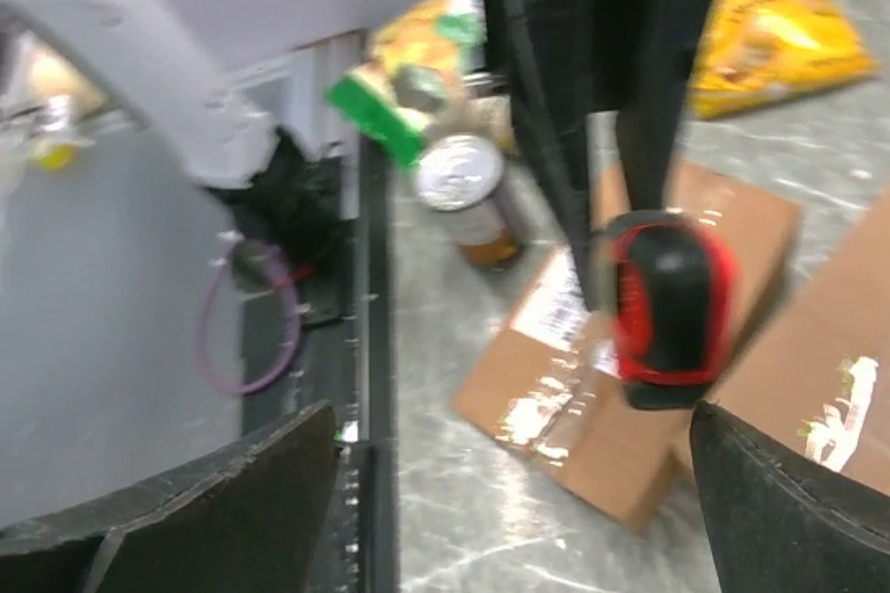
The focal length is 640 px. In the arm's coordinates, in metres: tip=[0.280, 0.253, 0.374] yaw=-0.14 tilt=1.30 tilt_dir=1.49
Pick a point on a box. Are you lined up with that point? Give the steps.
Box: at (618, 466)
Spot straight below the gripper: (639, 559)
Error right in the picture ~ -0.003 m
Error up in the picture ~ 0.049 m
Picture right, in the arm's axes = (cos(yaw), sin(yaw)) = (cos(-0.14), sin(-0.14)) = (0.990, -0.140)
Picture up, in the arm's axes = (-sin(yaw), cos(yaw)) = (0.140, 0.990)
Move = error right * picture right + error up * picture up = -0.003 * (0.990, -0.140) + 0.049 * (0.140, 0.990) = (0.004, 0.049) m
New position = tip + move = (0.280, 0.253) + (0.004, 0.049) = (0.284, 0.302) m
Distance to move = sqrt(0.004**2 + 0.049**2) = 0.049 m
Lined up (within 0.02 m)? 0.049 >= 0.02, so no
